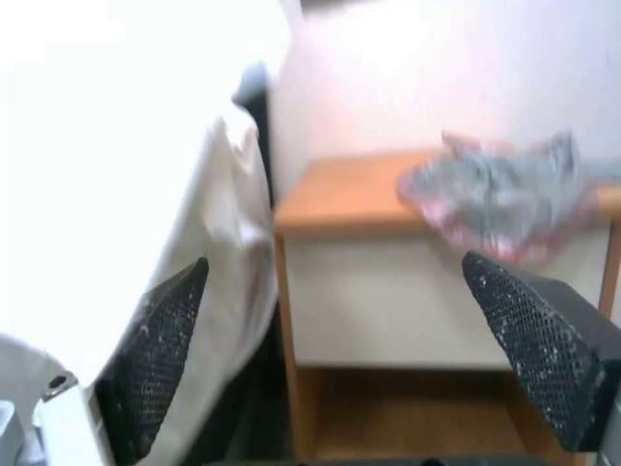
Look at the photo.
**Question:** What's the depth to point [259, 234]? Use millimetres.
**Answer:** It's roughly 538 millimetres from the lens.

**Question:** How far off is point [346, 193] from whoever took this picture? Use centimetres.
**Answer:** Its depth is about 45.5 centimetres.

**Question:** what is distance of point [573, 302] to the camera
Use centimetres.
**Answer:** Its depth is about 8.2 centimetres.

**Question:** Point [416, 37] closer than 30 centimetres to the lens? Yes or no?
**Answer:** No

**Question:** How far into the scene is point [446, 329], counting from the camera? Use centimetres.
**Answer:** Depth: 41.4 centimetres.

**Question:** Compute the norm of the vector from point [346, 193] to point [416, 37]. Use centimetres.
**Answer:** That's roughly 29.9 centimetres.

